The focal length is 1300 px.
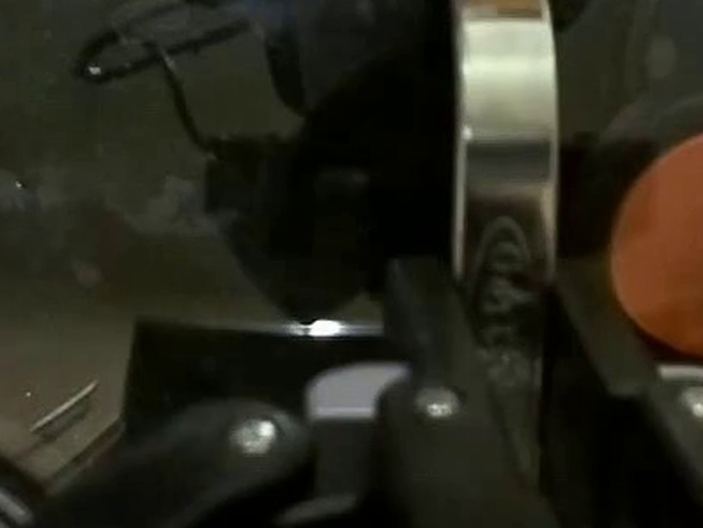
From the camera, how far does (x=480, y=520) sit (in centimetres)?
10.3

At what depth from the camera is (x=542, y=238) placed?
0.163 metres

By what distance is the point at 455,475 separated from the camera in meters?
0.112

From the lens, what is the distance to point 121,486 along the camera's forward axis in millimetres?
112

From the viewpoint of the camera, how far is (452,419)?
126mm

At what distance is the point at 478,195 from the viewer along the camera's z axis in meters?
0.164

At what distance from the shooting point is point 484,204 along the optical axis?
0.164 metres

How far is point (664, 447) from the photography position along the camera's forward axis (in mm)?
124

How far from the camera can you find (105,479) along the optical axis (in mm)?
114
